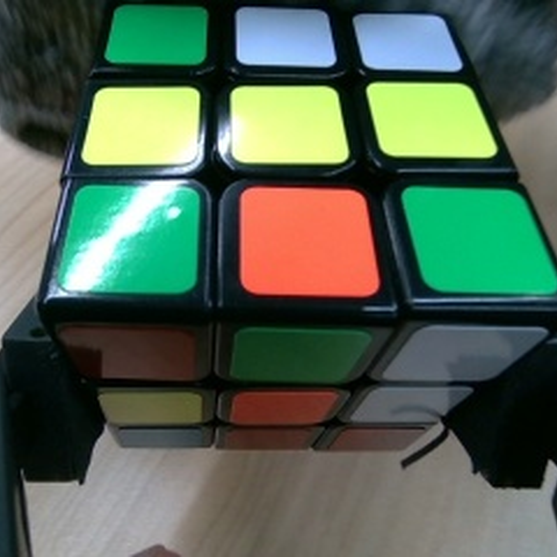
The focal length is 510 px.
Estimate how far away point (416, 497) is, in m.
0.135
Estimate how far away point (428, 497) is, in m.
0.135
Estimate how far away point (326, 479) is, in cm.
14.0
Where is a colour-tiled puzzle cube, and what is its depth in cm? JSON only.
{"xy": [305, 277], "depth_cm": 6.2}
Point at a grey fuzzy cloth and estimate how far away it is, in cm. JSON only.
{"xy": [10, 47], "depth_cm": 10.4}
